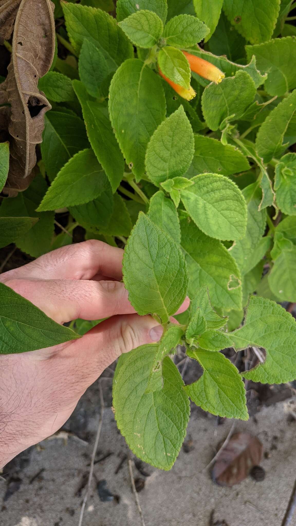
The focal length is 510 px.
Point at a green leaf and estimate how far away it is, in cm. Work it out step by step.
Pixel: (151, 409)
Edges: (138, 347), (164, 469)
Size in pixels = sqrt((164 - 138)^2 + (469 - 347)^2) = 125 px
Actual size: about 6.8 cm
Distance = focal length * actual size / size in pixels = 510 * 6.8 / 125 = 27.7 cm
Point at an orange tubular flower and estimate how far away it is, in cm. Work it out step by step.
Pixel: (204, 68)
Edges: (182, 52), (221, 79)
Size in pixels = sqrt((221 - 182)^2 + (79 - 52)^2) = 47 px
Actual size: about 2.7 cm
Distance = focal length * actual size / size in pixels = 510 * 2.7 / 47 = 29.3 cm
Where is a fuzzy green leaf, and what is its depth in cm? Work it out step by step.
Pixel: (135, 110)
Edges: (136, 59), (137, 180)
Size in pixels = sqrt((137 - 136)^2 + (180 - 59)^2) = 121 px
Actual size: about 7.0 cm
Distance = focal length * actual size / size in pixels = 510 * 7.0 / 121 = 29.5 cm
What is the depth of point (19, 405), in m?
0.31
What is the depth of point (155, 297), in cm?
28.1
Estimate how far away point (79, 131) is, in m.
0.34
